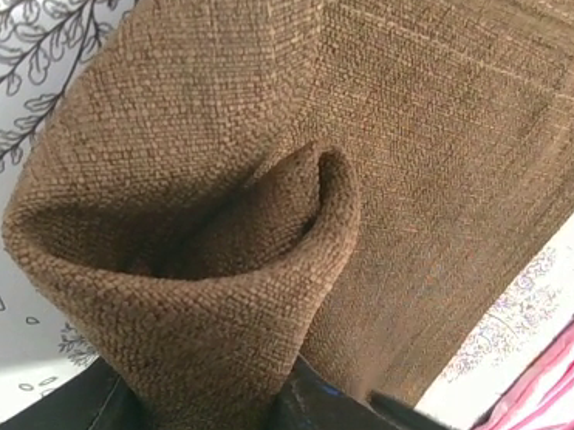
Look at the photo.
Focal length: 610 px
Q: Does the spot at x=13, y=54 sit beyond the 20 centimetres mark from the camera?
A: no
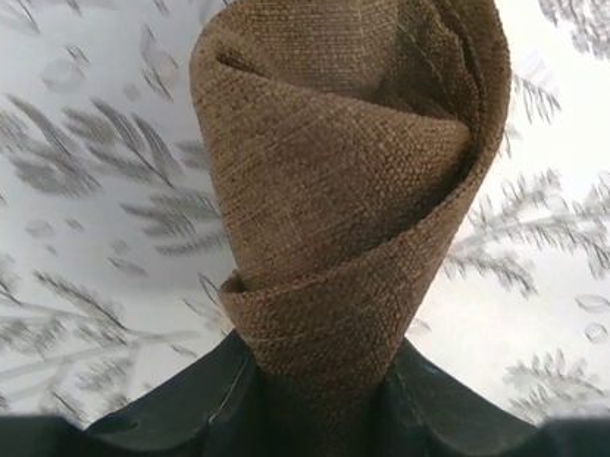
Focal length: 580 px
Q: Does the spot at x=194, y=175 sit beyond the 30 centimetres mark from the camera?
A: no
